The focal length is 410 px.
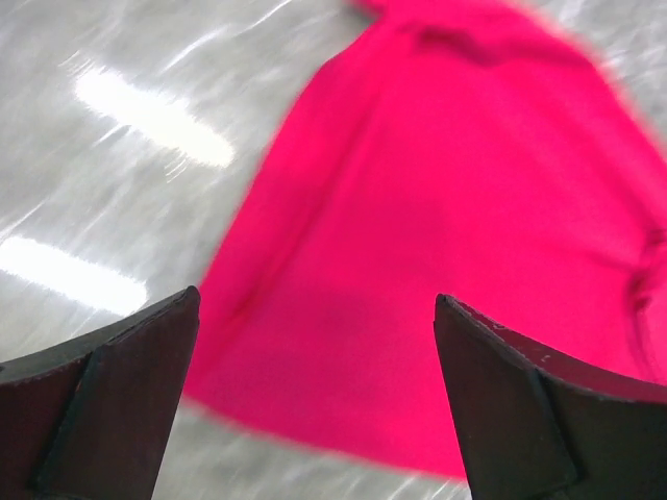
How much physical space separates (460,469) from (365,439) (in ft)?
0.321

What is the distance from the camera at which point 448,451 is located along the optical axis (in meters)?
0.336

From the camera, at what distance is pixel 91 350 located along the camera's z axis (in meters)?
0.089

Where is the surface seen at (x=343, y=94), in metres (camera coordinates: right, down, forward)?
(0.007, -0.104, 0.268)

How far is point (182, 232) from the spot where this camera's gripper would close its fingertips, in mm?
140

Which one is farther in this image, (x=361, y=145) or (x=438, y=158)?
(x=438, y=158)

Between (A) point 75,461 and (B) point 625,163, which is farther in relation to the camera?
(B) point 625,163

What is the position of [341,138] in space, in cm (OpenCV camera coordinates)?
(0.6, -7.7, 27.4)

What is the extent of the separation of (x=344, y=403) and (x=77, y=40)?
286 mm

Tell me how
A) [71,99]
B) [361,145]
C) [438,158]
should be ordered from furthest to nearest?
[438,158], [361,145], [71,99]

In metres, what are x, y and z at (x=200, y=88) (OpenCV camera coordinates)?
(-0.080, -0.101, 0.248)

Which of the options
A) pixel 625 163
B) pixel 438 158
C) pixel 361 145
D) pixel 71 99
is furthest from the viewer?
pixel 625 163

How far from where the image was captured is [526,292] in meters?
0.339

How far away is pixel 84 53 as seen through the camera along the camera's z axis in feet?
0.745

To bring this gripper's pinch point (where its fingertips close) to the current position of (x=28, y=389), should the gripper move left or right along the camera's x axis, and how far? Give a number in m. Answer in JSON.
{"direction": "left", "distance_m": 0.045}

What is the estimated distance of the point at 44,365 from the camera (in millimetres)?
80

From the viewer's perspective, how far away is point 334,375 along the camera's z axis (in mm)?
295

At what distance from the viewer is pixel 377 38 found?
0.847ft

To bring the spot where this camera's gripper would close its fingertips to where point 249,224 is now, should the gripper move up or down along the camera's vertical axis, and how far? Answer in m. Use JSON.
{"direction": "up", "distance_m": 0.036}

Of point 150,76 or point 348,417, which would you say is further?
point 348,417

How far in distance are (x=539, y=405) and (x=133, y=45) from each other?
0.266m

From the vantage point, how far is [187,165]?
250 millimetres

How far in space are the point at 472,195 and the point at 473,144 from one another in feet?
0.125

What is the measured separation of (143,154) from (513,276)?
0.943 feet

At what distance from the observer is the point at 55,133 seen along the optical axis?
0.746ft

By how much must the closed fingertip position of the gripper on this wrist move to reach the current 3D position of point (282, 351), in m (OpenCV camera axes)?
(-0.028, 0.050, 0.132)

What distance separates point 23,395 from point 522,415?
9.0 centimetres
